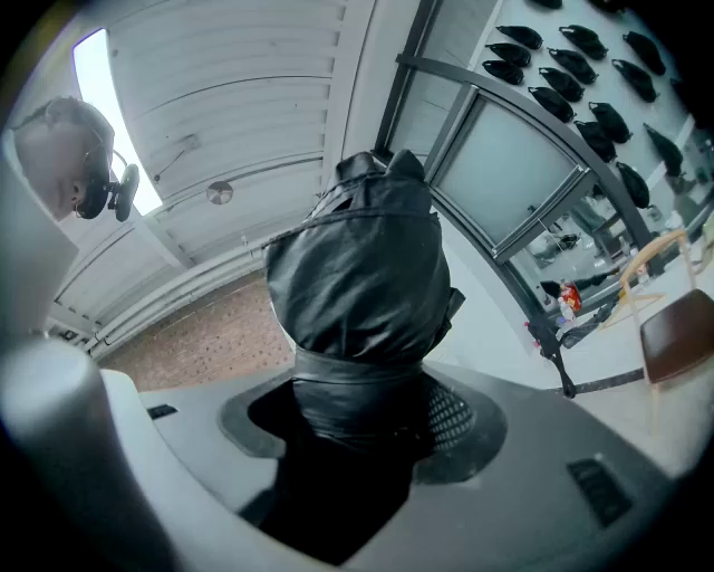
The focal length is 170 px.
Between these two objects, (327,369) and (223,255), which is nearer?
(327,369)

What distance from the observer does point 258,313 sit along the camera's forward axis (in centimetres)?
172.4

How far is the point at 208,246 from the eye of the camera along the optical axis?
161.9 cm

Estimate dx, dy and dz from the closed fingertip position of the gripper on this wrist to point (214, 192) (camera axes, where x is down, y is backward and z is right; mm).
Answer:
(-689, -811, -1031)

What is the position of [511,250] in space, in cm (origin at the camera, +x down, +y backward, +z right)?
(-20.4, -91.4, 106.0)

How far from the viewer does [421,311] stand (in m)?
0.074

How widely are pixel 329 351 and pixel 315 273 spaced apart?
35mm

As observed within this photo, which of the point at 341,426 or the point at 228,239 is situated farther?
the point at 228,239

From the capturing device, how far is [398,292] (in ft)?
0.232

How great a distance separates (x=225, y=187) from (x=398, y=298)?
1483 mm

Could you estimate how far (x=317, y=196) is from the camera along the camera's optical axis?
82.40 inches

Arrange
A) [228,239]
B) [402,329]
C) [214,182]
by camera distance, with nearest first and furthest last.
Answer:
[402,329] < [214,182] < [228,239]

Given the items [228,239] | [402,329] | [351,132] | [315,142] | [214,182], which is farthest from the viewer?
[228,239]

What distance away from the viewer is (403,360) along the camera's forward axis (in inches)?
2.96

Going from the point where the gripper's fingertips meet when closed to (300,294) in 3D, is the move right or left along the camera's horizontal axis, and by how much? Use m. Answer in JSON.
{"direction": "left", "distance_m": 0.018}

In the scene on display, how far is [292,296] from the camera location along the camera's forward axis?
7.2 cm

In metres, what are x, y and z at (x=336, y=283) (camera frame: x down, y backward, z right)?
(0.001, -0.068, -0.009)

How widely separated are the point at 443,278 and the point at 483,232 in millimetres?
1407

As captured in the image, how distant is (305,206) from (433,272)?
2393mm

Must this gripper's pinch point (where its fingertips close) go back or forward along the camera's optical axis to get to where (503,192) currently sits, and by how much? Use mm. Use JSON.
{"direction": "forward", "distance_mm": 743}

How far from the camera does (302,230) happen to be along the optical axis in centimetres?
7.0

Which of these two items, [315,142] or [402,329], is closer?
[402,329]

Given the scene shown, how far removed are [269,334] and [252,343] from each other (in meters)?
0.208

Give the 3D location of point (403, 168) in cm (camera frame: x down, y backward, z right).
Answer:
(-6.0, -7.8, 2.4)

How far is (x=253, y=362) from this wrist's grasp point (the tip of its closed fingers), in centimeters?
190.4

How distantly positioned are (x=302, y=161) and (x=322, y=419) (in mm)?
2111

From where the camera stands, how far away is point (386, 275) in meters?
0.069
